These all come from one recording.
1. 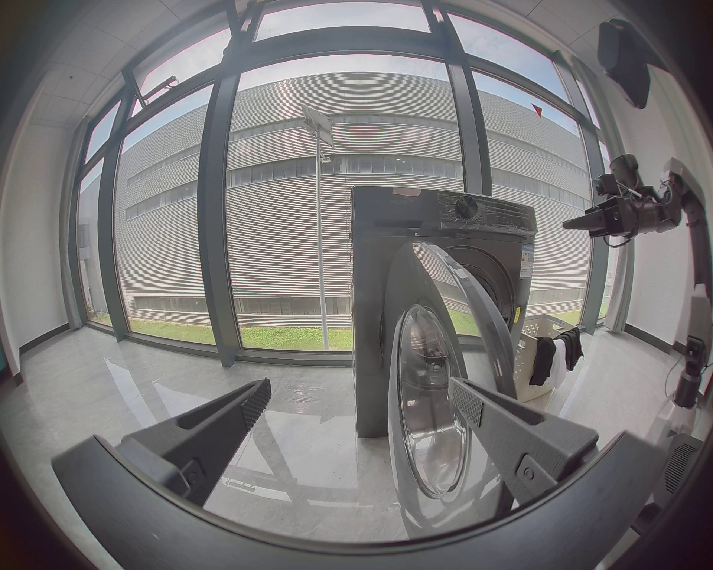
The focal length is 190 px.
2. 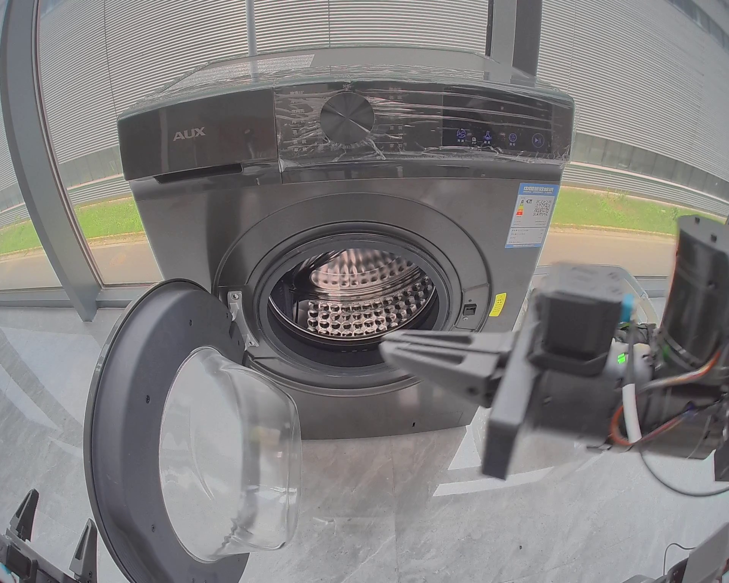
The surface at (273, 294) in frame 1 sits 108.1 centimeters from the camera.
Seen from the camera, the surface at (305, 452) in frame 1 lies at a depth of 53.9 centimeters.
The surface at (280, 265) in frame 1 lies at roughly 104.7 centimeters from the camera.
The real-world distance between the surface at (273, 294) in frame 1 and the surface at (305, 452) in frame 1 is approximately 82.4 centimeters.
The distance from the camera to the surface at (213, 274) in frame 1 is 92.0 centimeters.
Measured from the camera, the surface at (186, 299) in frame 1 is 108.9 centimeters away.
